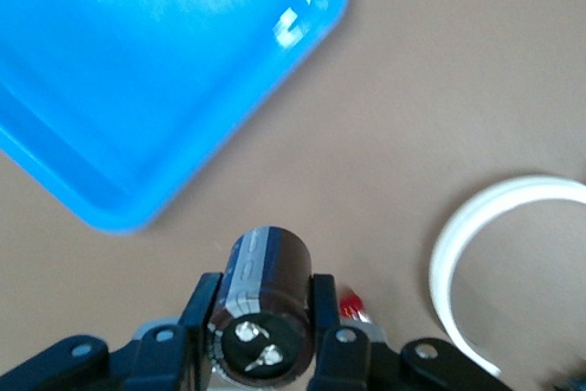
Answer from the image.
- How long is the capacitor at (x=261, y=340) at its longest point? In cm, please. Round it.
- 5 cm
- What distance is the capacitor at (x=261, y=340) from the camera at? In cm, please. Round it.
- 12 cm
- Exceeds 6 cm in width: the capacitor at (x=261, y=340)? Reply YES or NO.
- NO
